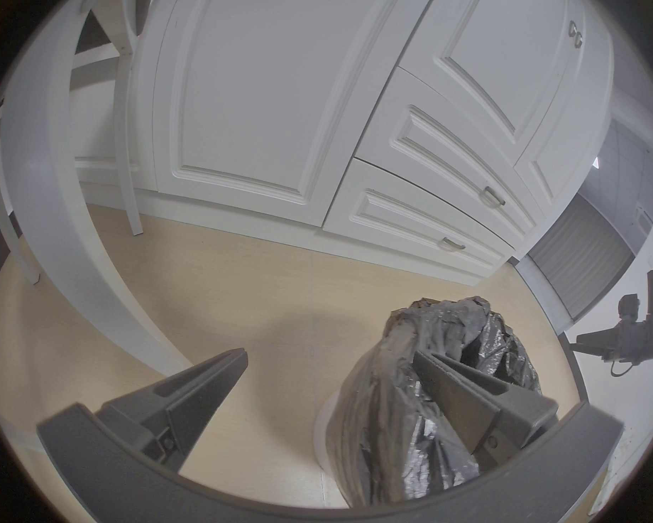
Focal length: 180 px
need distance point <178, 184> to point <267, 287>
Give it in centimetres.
30.2
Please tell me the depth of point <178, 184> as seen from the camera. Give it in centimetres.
31.5
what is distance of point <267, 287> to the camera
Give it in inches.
14.7
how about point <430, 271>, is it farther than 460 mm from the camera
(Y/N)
Y.
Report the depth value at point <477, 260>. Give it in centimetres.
57.4
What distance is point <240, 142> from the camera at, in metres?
0.281
